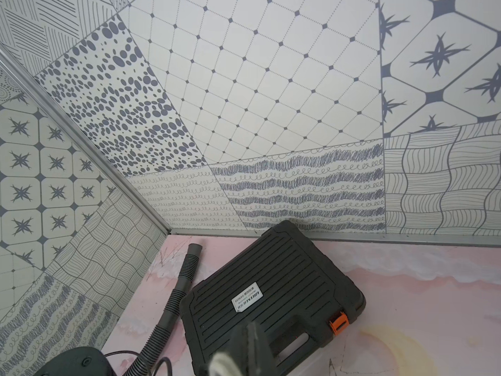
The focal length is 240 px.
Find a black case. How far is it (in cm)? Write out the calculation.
Pixel: (308, 291)
Opposite edges: (225, 265), (300, 362)
Apparent span = √((300 - 225)² + (362 - 265)²) = 123 px
Actual span ≈ 26.9 cm
Distance = focal length × actual span / apparent span = 240 × 26.9 / 123 = 52.5 cm
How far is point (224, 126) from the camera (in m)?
0.530
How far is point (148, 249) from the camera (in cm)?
94.7
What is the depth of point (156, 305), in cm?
74.2
